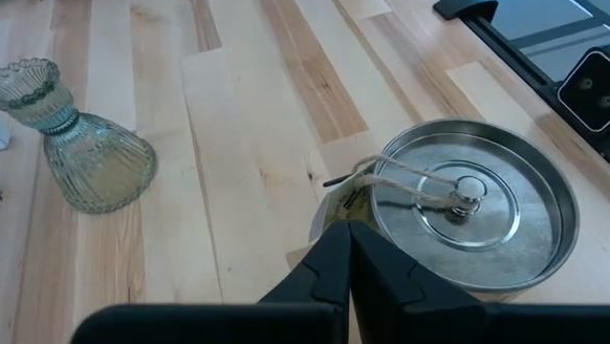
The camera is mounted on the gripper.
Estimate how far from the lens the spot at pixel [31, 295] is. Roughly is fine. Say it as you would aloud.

nine inches

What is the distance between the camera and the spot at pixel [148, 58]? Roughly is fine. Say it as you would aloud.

fourteen inches

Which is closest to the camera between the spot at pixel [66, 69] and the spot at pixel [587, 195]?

the spot at pixel [587, 195]

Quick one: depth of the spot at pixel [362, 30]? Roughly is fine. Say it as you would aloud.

fourteen inches

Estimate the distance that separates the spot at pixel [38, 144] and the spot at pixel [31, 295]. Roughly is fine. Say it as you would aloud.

six inches

